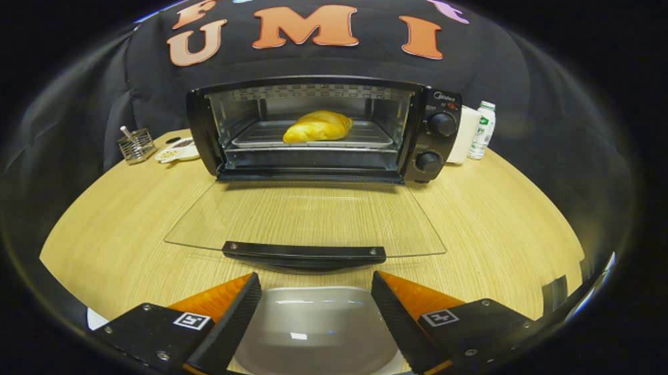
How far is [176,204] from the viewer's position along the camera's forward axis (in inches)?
11.85

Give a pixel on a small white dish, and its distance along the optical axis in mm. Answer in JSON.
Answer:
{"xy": [177, 150], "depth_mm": 489}

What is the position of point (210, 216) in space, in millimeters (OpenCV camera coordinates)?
(-180, 46, 279)

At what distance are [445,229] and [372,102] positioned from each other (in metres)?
0.326

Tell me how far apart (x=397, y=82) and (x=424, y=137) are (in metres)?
0.093

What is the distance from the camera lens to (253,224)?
26.9 cm

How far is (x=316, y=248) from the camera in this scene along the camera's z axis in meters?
0.199

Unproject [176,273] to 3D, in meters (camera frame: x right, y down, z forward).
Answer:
(-0.188, 0.116, 0.190)

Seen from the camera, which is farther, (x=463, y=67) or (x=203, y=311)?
(x=463, y=67)

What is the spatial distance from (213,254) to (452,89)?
3.454ft

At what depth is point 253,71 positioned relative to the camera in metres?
0.748

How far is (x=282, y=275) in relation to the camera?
205 millimetres

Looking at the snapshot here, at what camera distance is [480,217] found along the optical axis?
290 mm

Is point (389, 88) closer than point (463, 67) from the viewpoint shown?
Yes

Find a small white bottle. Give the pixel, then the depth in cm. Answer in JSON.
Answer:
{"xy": [482, 129], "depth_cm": 45.8}

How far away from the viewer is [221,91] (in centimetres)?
23.5

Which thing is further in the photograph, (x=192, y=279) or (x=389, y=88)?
(x=389, y=88)

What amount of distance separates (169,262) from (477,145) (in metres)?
0.715

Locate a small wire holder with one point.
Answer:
[136, 145]

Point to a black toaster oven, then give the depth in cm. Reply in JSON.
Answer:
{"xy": [323, 129], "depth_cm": 30.0}

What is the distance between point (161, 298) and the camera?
0.513ft

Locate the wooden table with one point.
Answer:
[111, 247]

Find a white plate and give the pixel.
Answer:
[317, 333]
